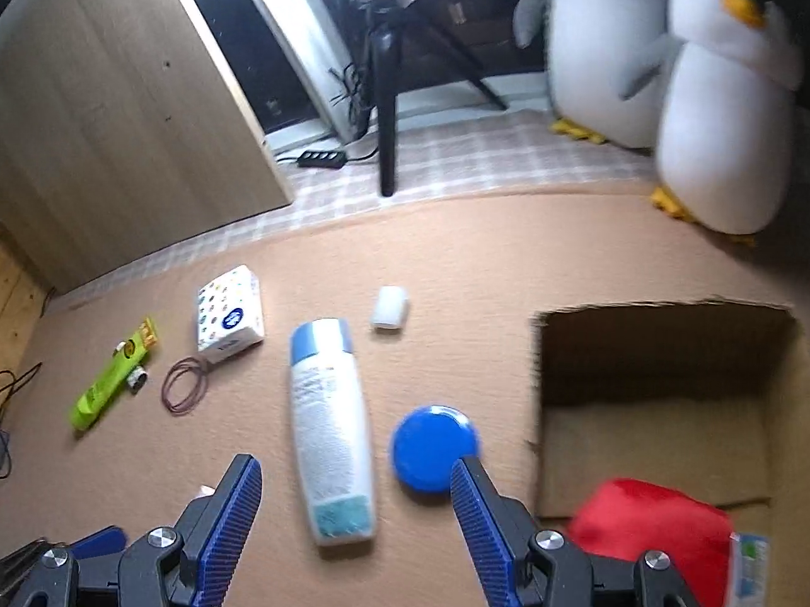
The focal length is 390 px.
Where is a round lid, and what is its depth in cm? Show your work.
Location: (435, 451)
Edge pixels: (402, 484), (461, 412)
Size in the image = √((461 - 402)² + (484 - 412)²) = 93 px
Physical size ≈ 5.2 cm
Depth = focal length × physical size / size in the image = 390 × 5.2 / 93 = 21.8 cm
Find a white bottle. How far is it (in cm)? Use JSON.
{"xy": [331, 429], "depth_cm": 22.4}
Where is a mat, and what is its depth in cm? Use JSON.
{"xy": [454, 165], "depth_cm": 33.8}
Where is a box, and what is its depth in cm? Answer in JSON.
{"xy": [662, 366], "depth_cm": 17.1}
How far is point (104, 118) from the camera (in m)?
0.32
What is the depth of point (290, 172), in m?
0.44
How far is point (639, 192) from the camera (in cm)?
24.1
